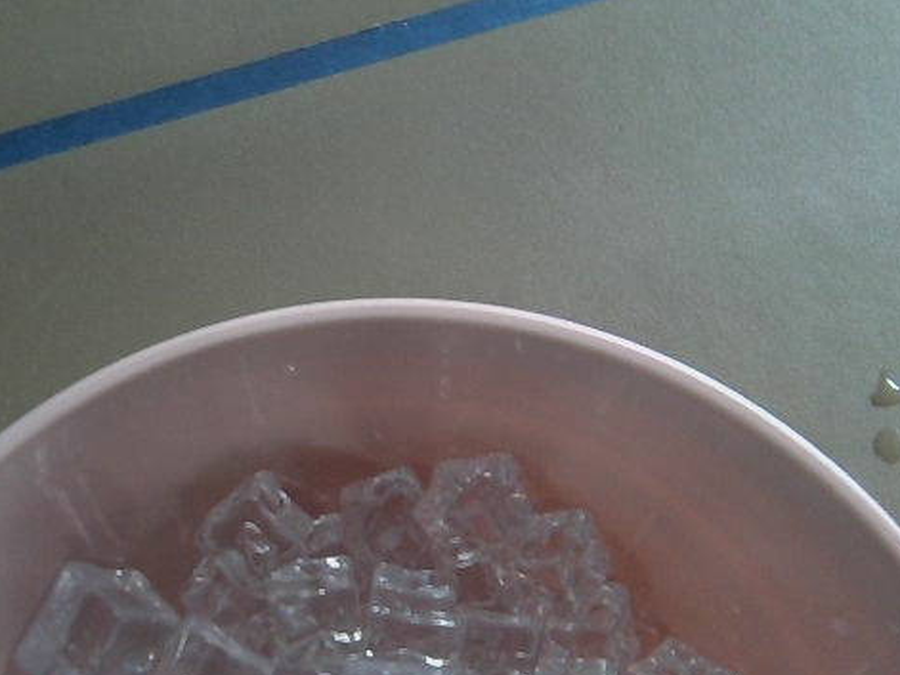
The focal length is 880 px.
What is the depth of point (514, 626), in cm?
19.2
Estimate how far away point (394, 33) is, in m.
0.254
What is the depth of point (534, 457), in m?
0.186
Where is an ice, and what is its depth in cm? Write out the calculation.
Location: (104, 628)
Edge pixels: (44, 603), (153, 666)
Apparent span = sqrt((153 - 44)**2 + (666 - 603)**2) = 126 px
True span ~ 2.7 cm
Distance = focal length * true span / apparent span = 880 * 2.7 / 126 = 18.9 cm
